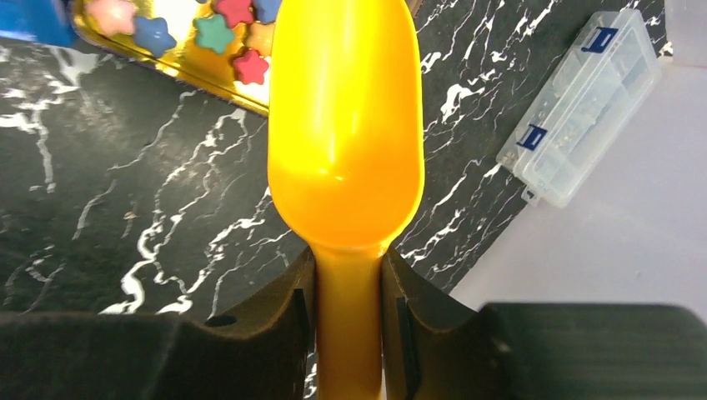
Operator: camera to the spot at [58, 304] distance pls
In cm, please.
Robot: about 27.3 centimeters
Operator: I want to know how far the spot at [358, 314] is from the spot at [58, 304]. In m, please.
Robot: about 0.277 meters
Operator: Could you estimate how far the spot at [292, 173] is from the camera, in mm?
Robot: about 140 millimeters
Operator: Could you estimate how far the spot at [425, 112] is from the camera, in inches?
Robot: about 13.9 inches
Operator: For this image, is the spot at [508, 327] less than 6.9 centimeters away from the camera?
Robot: yep
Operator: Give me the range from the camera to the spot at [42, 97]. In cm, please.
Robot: about 21.3 centimeters
